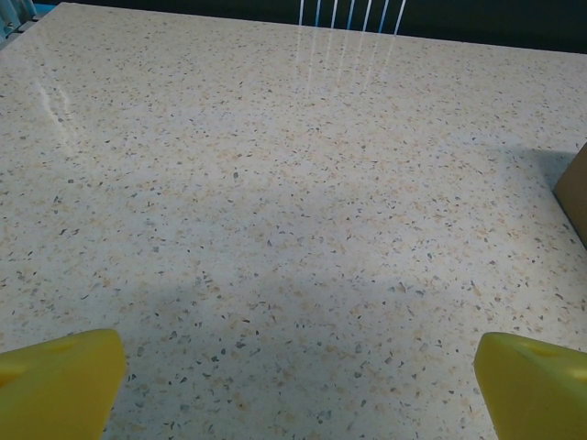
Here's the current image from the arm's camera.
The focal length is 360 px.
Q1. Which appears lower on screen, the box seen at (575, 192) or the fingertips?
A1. In the photo, the fingertips appear lower than the box seen at (575, 192).

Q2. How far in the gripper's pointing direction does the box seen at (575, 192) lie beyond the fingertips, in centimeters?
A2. 14.3 centimeters from the fingertips.

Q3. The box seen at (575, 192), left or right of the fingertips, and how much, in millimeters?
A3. That's 175 millimeters to the right.

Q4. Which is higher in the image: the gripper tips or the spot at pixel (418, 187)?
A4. In the image, the spot at pixel (418, 187) appears higher than the gripper tips.

